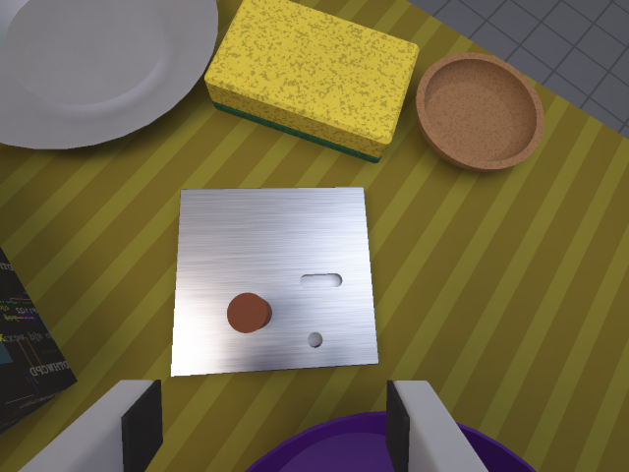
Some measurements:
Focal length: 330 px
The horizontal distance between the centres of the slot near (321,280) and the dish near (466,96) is 5.2 inches.
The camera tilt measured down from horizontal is 76 degrees.
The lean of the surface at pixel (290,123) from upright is 2 degrees.
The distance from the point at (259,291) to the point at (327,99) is 4.0 inches.
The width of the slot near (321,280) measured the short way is 0.3 inches.
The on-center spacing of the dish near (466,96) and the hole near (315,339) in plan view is 6.1 inches.
